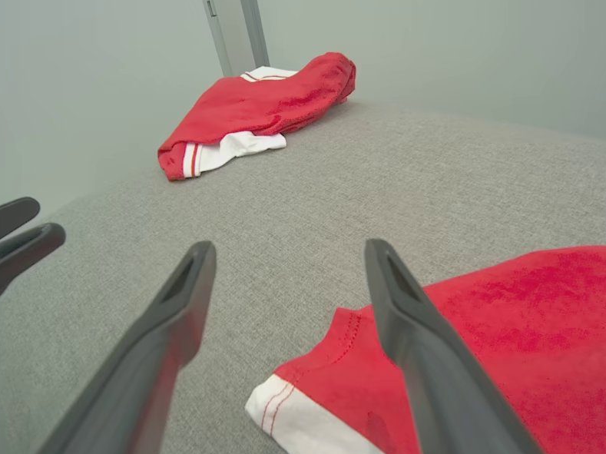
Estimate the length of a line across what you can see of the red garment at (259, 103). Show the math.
True size ≈ 23.2 cm
Endpoints: (160, 146), (353, 64)
Apparent size = sqrt((353 - 160)^2 + (146 - 64)^2) = 210 px
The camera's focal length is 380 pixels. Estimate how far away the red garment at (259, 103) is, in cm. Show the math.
Depth = focal length * true size / apparent size = 380 * 23.2 / 210 = 42.0 cm
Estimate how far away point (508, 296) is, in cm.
16.5
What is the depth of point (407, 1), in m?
0.615
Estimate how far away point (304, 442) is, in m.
0.165
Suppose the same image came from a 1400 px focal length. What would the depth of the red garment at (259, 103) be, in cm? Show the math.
Depth = focal length * true size / apparent size = 1400 * 23.2 / 210 = 154.7 cm
